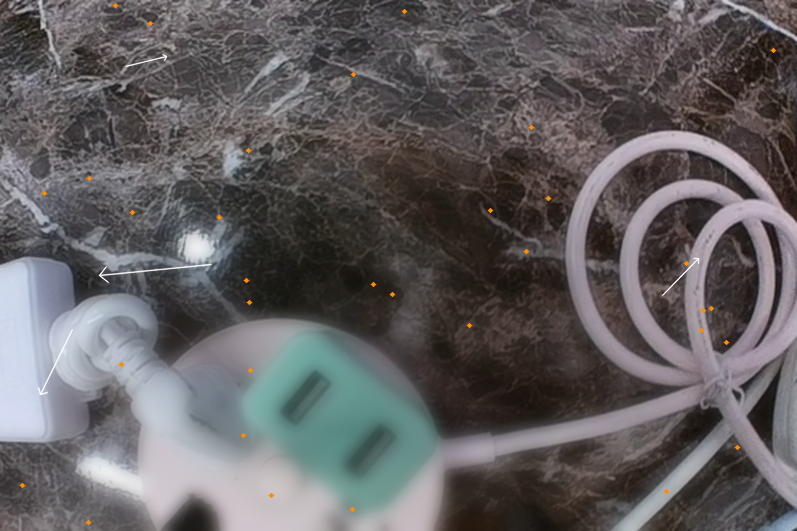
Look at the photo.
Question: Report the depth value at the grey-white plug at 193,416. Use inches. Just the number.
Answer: 4.9

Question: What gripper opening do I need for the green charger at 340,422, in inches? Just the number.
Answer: 1.0

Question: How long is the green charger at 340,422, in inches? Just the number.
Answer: 1.5

